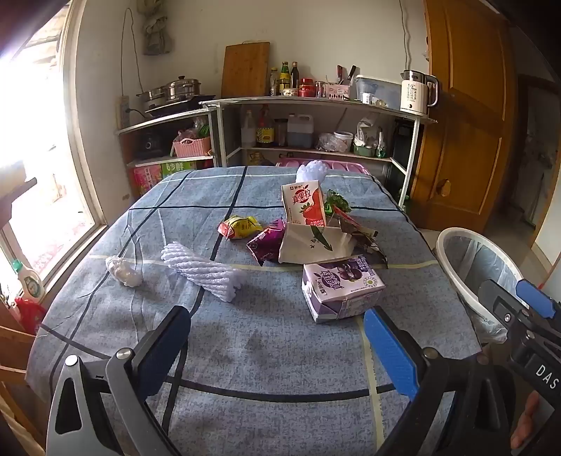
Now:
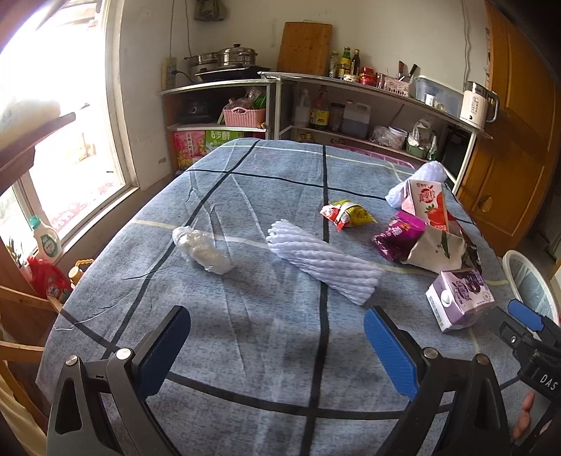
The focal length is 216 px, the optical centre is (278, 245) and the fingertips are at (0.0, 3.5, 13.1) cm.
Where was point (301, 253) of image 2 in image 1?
[179, 265]
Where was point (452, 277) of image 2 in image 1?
[317, 268]
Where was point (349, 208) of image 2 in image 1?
[233, 223]
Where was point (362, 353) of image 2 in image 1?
[215, 338]
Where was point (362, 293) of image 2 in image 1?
[220, 291]
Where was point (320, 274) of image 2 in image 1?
[194, 279]
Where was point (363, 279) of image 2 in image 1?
[218, 279]
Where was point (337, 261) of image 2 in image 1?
[199, 267]
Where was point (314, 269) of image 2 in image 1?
[189, 276]
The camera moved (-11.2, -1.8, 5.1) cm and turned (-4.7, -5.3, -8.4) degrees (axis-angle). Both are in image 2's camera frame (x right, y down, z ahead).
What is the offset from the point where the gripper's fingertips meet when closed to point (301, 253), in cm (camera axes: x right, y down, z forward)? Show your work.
Same point in image 1: (179, 265)
Lens distortion: too large to triangulate
Estimated depth ≈ 18.6 cm
Right of the camera = (x − centre x) × depth ÷ focal length = (301 − 278) × 18.6 ÷ 216 = 2.0 cm
Down from the camera = (y − centre y) × depth ÷ focal length = (253 − 245) × 18.6 ÷ 216 = 0.7 cm
Offset = (right, down, depth) − fingertips = (2.0, 0.7, 18.6) − (0.0, 3.5, 13.1) = (2.0, -2.8, 5.5) cm
Would the fingertips close on that exact spot? no
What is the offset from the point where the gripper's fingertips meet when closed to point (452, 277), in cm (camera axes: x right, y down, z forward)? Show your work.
Same point in image 1: (317, 268)
Lens distortion: too large to triangulate
Estimated depth ≈ 15.5 cm
Right of the camera ≈ 16.8 cm
Down from the camera ≈ 3.1 cm
Offset = (right, down, depth) − fingertips = (16.8, 3.1, 15.5) − (0.0, 3.5, 13.1) = (16.8, -0.4, 2.4) cm
Would the fingertips close on that exact spot? no
